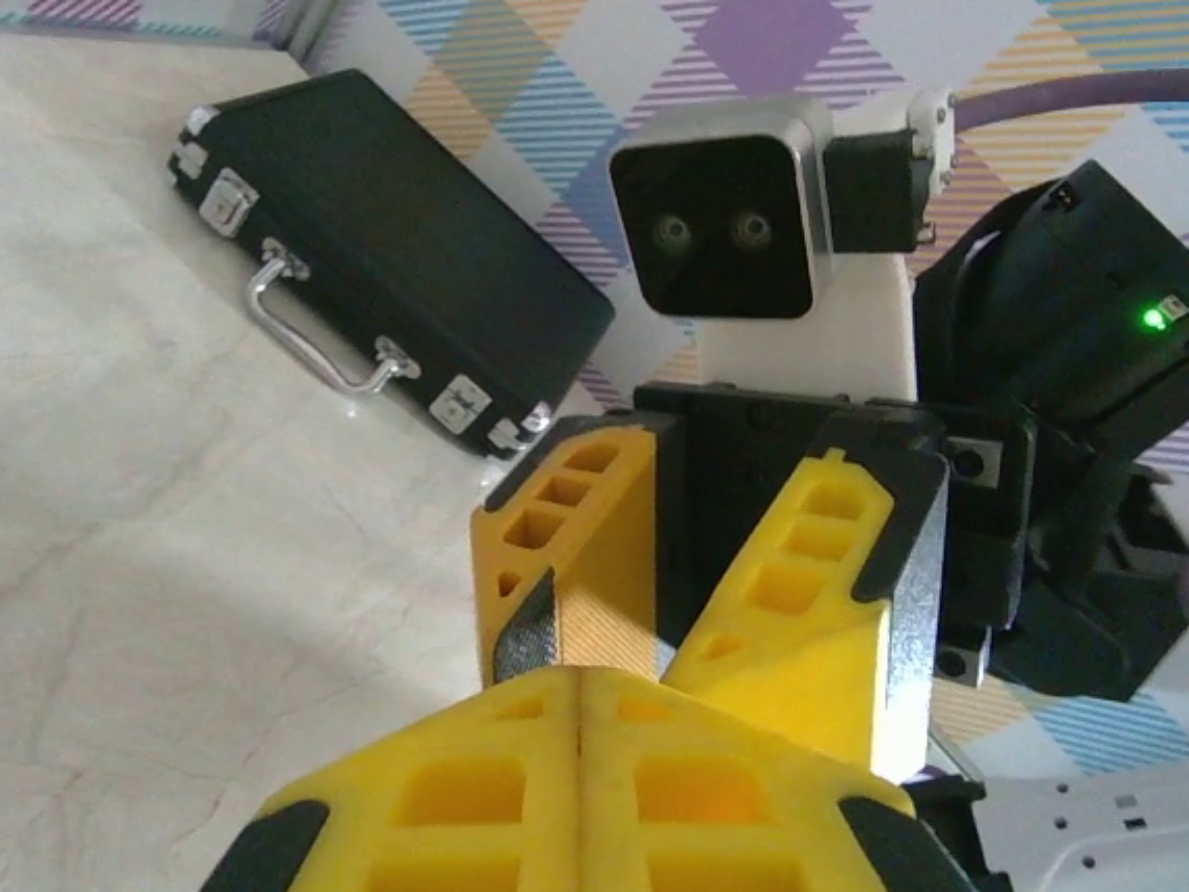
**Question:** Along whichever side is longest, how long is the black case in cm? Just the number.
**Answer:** 28.8

